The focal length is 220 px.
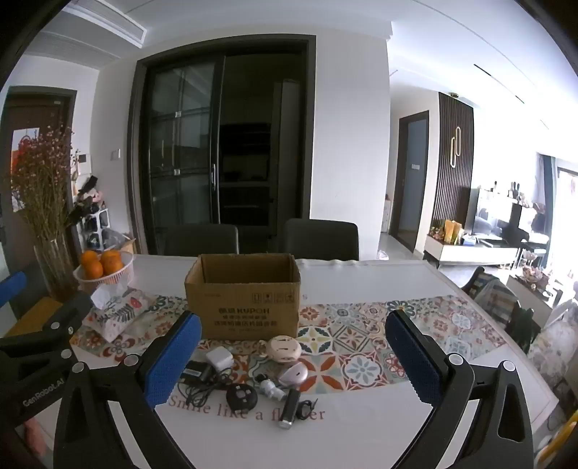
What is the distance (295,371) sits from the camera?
1.185 feet

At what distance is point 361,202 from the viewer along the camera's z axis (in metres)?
1.653

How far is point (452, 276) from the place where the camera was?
2.156m

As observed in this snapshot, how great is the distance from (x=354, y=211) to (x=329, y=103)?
0.856 meters

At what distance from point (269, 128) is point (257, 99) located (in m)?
0.294

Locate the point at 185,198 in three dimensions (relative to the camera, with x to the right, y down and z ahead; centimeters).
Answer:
(-90.6, -42.1, 171.1)

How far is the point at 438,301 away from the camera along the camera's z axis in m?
0.606

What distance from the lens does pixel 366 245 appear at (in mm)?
1789

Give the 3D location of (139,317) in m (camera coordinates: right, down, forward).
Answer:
(-0.419, 0.190, 0.484)

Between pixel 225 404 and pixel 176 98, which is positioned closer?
pixel 225 404

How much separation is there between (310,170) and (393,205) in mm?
2721

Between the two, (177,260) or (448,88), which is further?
(448,88)

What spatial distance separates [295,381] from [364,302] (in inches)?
13.90

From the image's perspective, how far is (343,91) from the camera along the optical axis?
132.4cm

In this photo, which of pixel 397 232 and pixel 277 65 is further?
pixel 397 232

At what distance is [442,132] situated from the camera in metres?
2.051

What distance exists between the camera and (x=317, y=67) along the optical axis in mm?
1244
